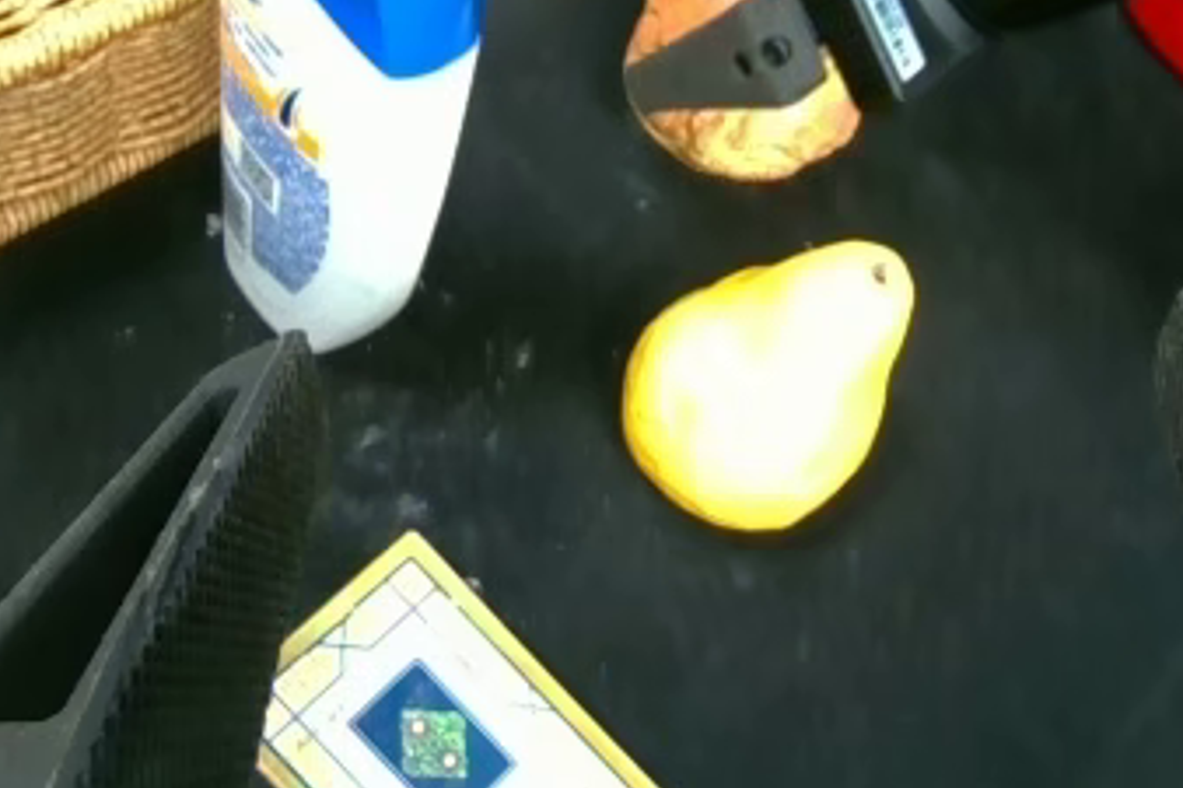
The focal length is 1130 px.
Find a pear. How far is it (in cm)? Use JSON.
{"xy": [761, 390], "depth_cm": 28.1}
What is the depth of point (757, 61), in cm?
27.6
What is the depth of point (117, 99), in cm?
27.0
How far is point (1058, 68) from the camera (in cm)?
43.6
